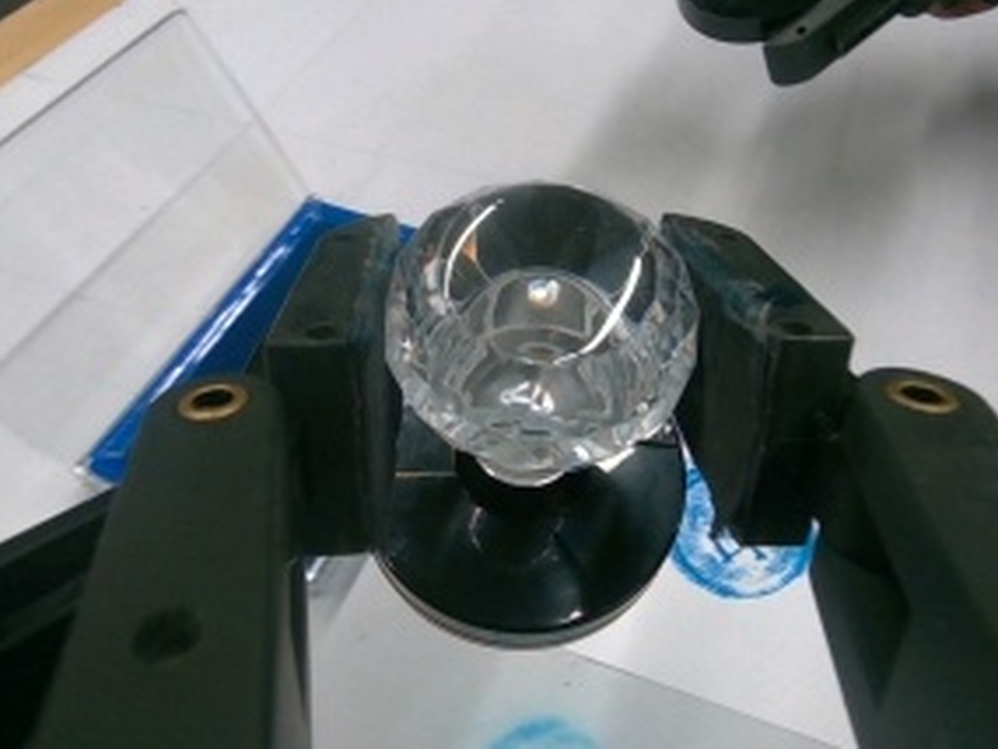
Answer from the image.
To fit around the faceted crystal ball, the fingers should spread 1.6 in.
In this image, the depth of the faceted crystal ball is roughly 3.7 in.
